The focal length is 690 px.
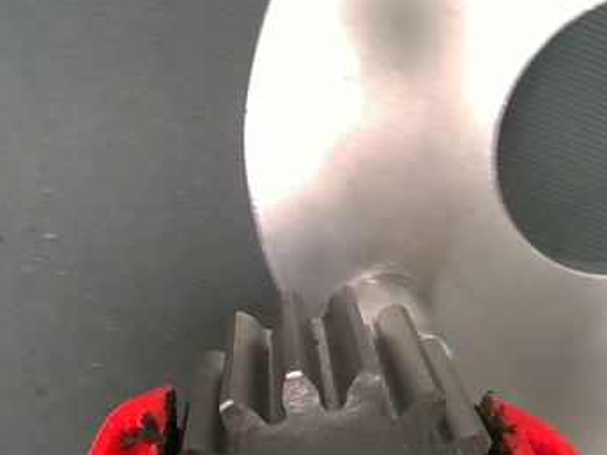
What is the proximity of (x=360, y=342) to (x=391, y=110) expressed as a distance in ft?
0.18

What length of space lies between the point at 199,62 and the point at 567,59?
67 mm

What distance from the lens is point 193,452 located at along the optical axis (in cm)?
7.7

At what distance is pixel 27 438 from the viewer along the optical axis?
0.480 ft

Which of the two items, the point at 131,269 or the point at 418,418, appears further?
the point at 131,269

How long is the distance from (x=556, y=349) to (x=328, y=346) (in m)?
0.07

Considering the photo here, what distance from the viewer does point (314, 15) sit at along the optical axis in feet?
0.39

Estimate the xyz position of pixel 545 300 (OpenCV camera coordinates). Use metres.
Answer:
(0.047, 0.014, 0.138)

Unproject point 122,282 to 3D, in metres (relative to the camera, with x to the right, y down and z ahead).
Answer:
(-0.036, 0.011, 0.137)

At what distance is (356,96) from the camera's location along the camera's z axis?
0.12 meters

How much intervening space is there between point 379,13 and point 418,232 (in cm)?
4.0

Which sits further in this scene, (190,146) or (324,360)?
(190,146)

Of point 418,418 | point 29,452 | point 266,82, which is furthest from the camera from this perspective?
point 29,452

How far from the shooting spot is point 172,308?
13.9cm

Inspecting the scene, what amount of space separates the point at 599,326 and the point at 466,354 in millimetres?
27

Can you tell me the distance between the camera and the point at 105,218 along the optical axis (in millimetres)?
133

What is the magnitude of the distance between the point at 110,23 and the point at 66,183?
31 millimetres

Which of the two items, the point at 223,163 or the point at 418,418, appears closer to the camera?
the point at 418,418

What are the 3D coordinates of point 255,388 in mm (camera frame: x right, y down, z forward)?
(-6, 19, 81)

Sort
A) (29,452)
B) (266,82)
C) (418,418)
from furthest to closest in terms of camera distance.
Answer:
(29,452)
(266,82)
(418,418)

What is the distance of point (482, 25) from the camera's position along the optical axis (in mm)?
122

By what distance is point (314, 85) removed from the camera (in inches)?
4.85

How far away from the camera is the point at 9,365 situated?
14.1 centimetres
